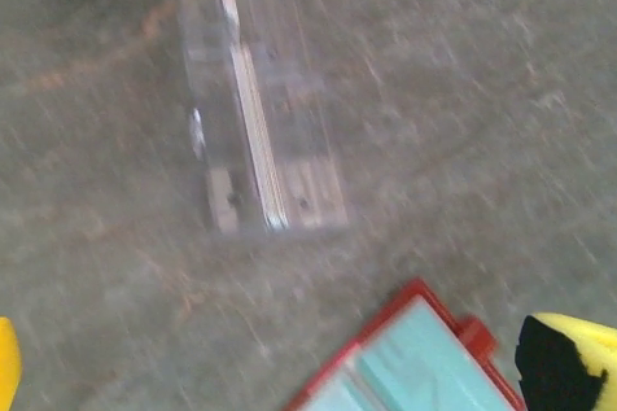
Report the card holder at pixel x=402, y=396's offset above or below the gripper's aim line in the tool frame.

down by 18.5 cm

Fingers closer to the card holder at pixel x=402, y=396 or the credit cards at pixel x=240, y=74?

the credit cards

